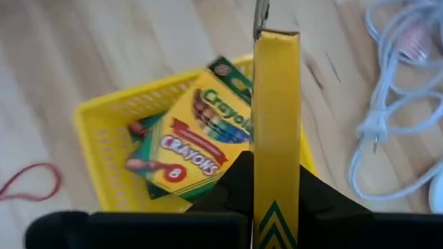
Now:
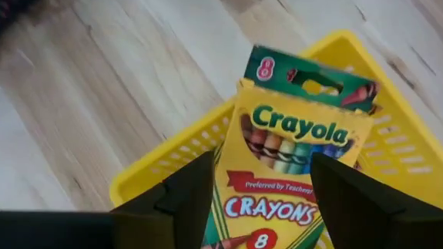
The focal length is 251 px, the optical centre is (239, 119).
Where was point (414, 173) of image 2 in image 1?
hidden
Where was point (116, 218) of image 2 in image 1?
on the gripper
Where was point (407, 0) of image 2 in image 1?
[334, 17]
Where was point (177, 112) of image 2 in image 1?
[133, 71]
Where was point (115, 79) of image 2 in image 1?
[86, 35]
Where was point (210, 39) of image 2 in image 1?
[170, 18]
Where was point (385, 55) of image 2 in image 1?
[306, 58]
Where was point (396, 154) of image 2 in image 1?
hidden
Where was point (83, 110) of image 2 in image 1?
[56, 56]
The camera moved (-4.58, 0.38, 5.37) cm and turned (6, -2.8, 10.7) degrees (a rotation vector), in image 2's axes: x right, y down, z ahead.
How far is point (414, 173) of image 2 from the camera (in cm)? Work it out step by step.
Same point in image 1: hidden, so can't triangulate
Estimated depth ≈ 14.8 cm
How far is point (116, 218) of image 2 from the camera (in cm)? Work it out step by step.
Same point in image 1: it moves with the camera, so can't triangulate
Estimated depth ≈ 3.6 cm
